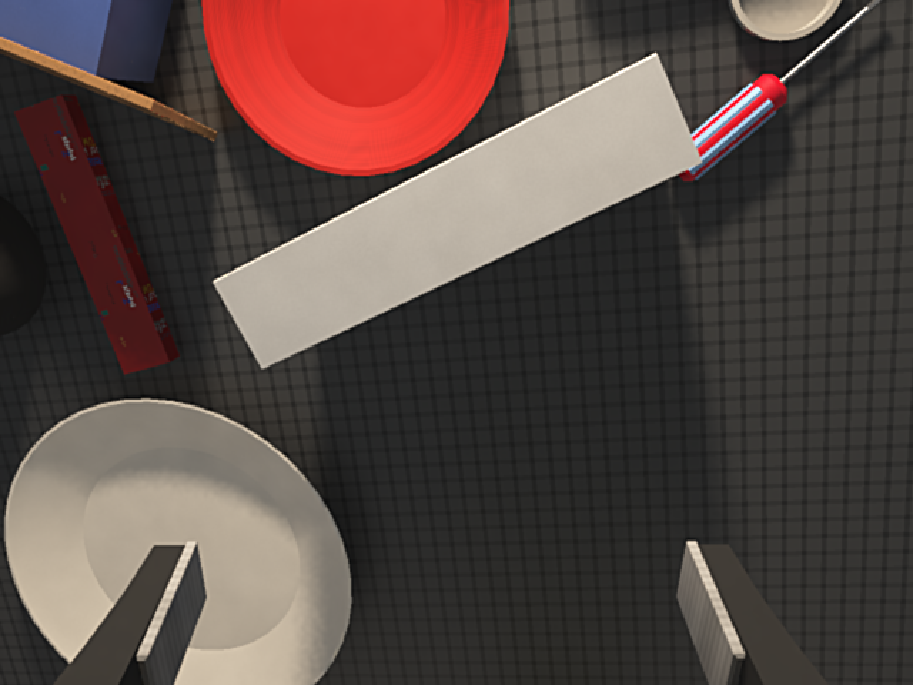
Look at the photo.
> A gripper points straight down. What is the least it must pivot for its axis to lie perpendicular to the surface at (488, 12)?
34 degrees
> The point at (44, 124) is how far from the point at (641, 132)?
14.0 inches
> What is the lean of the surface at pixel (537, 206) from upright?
90 degrees
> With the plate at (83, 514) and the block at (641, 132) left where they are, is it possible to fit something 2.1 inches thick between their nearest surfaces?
Yes
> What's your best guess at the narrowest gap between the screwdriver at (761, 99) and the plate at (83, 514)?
11.1 inches
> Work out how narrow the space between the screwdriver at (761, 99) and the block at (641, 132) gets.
0.2 inches
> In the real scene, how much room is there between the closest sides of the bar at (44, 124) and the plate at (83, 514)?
0.8 inches
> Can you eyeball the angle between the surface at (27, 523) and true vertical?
59 degrees
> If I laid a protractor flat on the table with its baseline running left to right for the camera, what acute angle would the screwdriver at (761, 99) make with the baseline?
43 degrees
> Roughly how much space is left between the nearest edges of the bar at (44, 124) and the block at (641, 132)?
4.6 inches
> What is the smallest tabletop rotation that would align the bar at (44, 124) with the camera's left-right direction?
73 degrees
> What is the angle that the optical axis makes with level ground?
72 degrees
